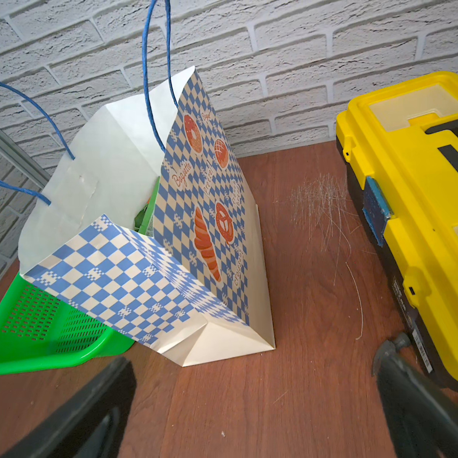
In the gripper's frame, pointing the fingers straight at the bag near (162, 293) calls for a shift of 10.7 cm to the left and 9.7 cm down.
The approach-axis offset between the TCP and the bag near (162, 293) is 15.5 cm.
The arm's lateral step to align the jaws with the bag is 10.7 cm to the left.
